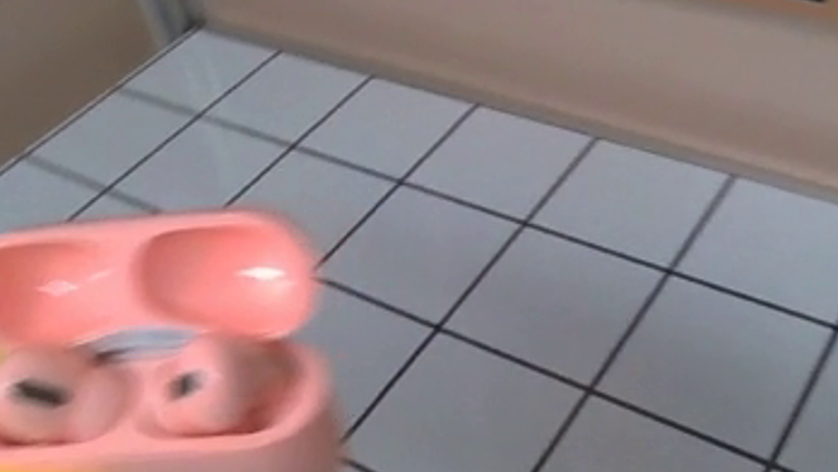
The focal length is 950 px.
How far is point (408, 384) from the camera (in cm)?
53.2
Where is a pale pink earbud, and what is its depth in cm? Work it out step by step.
Position in the image: (215, 388)
Opposite edges: (155, 385), (278, 385)
Size in pixels = 278 - 155 = 123 px
Physical size ≈ 1.8 cm
Depth = focal length × physical size / size in pixels = 950 × 1.8 / 123 = 13.9 cm
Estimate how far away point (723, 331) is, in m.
0.528
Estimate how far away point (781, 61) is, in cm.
58.3
